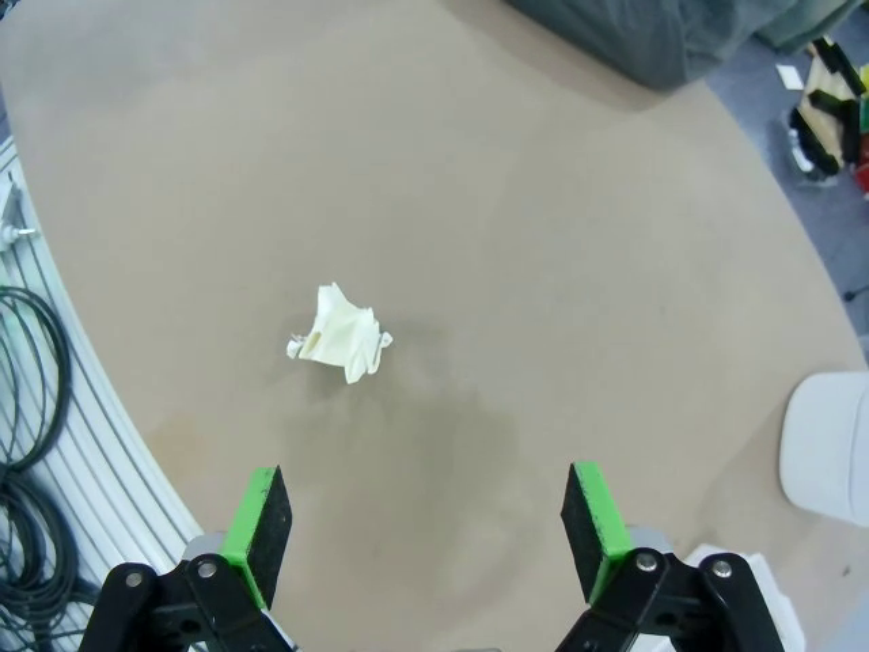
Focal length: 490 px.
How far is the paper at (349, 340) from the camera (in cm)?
34.0
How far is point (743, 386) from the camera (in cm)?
36.7
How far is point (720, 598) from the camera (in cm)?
7.5
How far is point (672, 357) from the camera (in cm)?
36.2
